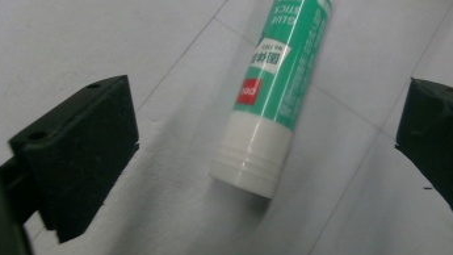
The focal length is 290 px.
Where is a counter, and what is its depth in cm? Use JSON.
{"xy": [68, 12], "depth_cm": 12.9}
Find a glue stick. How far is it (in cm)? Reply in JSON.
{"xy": [279, 83], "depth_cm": 10.3}
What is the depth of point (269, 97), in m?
0.101
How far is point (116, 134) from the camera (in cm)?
7.7
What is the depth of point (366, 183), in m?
0.122
